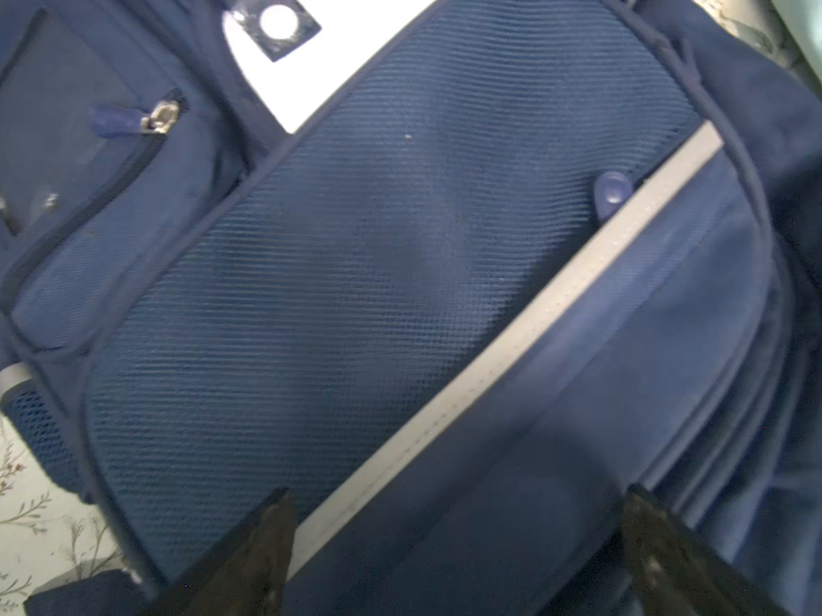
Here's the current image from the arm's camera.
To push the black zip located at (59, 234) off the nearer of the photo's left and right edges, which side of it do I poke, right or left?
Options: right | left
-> right
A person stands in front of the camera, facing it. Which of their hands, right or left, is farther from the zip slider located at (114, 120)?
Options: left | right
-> left
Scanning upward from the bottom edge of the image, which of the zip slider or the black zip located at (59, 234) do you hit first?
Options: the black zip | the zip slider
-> the black zip
